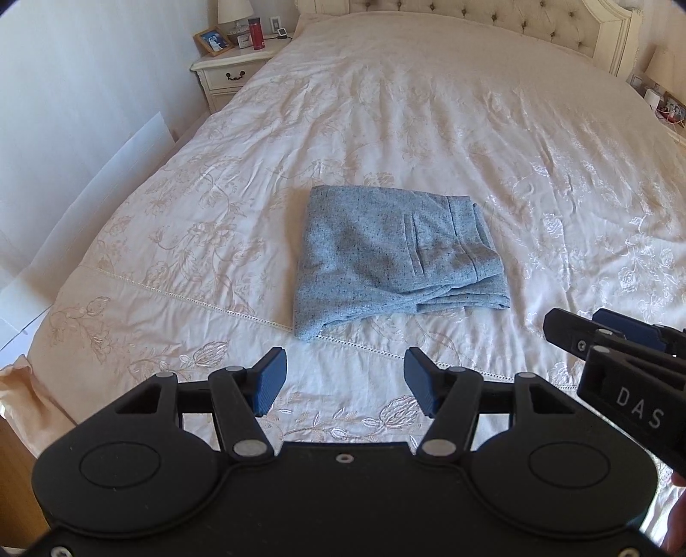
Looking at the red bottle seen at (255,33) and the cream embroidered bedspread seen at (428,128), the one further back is the red bottle.
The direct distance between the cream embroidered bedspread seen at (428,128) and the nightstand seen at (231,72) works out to 133 cm.
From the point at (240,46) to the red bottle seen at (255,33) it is 16 cm.
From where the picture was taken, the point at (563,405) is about 7 cm away.
